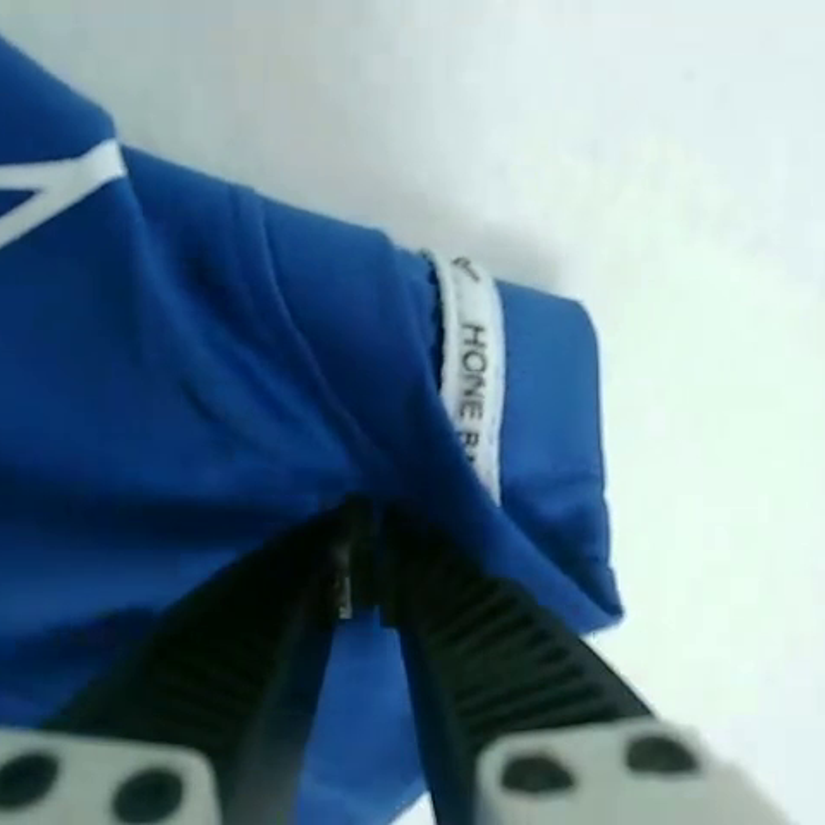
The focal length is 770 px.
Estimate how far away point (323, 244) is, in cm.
11.7
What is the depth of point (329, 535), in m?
0.12
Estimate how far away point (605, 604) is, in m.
0.14
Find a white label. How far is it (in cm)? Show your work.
Location: (473, 396)
Opposite edges: (461, 258), (487, 492)
Apparent span = √((487 − 461)² + (492 − 258)²) = 235 px
True span ≈ 3.8 cm
Depth = focal length × true span / apparent span = 770 × 3.8 / 235 = 12.5 cm
